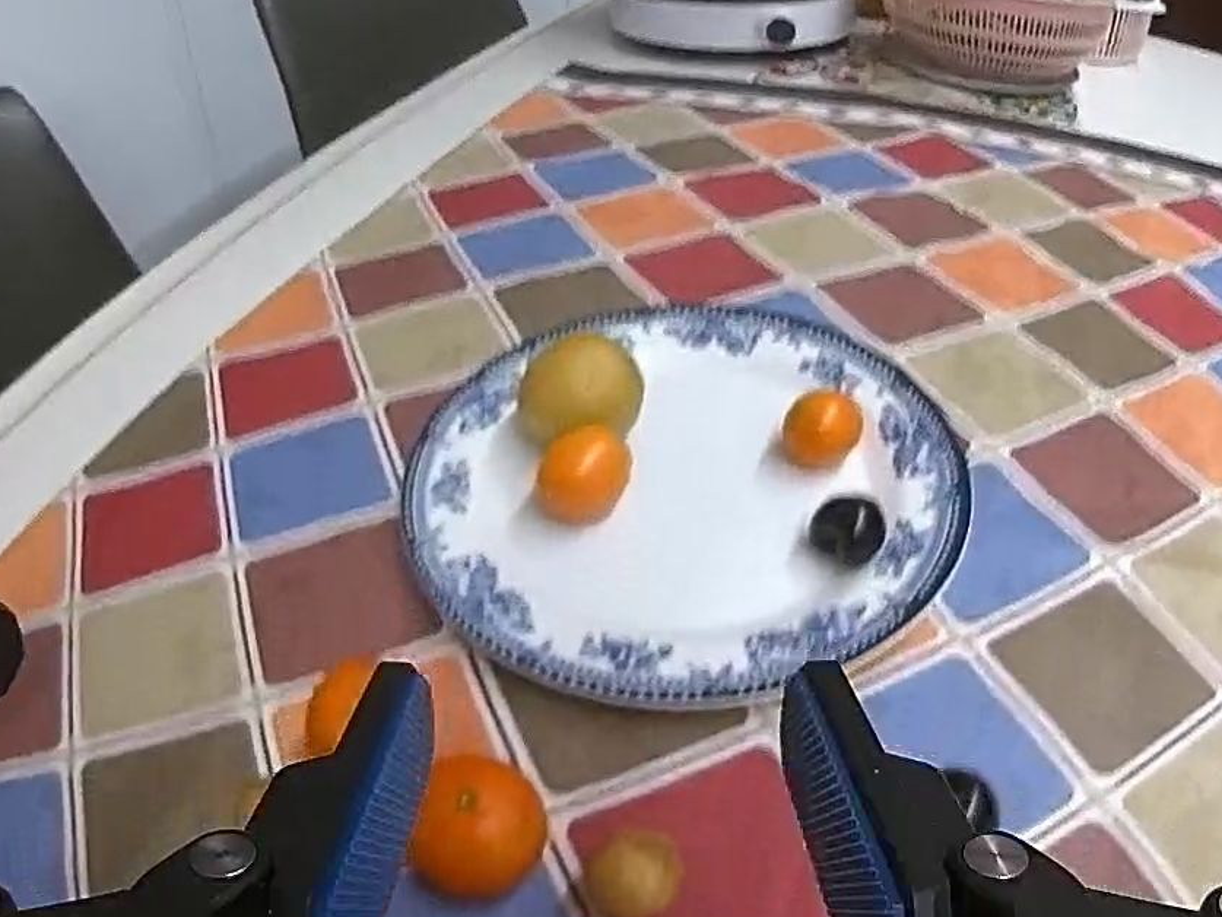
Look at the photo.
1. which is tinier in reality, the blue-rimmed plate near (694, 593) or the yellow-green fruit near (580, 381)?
The yellow-green fruit
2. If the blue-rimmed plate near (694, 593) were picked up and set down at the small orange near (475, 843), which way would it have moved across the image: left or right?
Left
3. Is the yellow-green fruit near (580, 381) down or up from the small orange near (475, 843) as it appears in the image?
Up
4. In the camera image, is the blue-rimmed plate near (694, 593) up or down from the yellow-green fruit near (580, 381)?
Down
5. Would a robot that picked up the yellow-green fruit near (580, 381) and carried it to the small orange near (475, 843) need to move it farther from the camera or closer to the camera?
Closer
